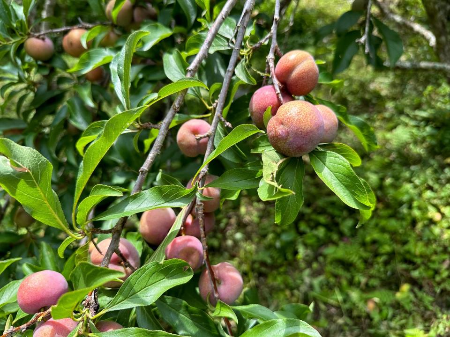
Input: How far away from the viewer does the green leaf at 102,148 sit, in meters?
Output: 0.365 meters
